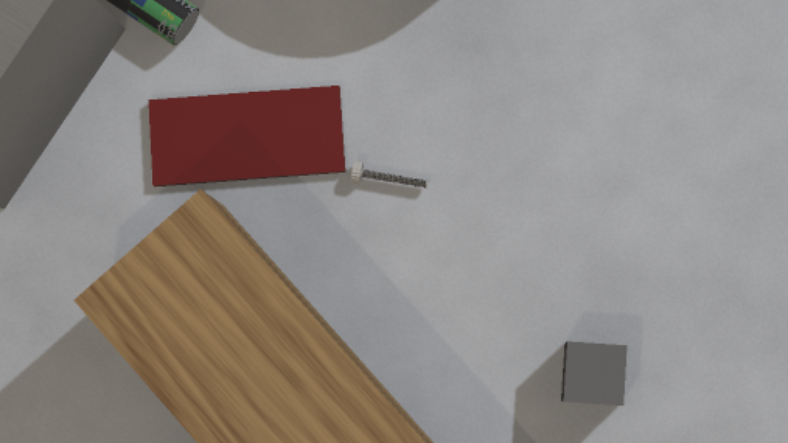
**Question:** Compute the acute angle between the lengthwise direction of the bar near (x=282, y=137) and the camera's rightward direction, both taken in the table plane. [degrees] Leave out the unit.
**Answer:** 4

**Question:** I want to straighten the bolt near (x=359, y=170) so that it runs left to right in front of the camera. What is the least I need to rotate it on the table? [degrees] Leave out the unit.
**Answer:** 10

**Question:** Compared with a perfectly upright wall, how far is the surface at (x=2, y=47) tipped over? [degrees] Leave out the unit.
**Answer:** 90

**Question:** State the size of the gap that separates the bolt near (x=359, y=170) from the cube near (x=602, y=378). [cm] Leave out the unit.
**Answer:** 6.5

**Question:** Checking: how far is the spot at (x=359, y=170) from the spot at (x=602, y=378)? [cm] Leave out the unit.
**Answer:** 10.0

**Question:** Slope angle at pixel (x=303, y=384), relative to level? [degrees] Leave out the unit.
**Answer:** 0

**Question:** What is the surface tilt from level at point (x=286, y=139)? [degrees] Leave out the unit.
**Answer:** 0

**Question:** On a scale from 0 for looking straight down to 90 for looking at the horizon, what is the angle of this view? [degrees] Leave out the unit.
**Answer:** 7

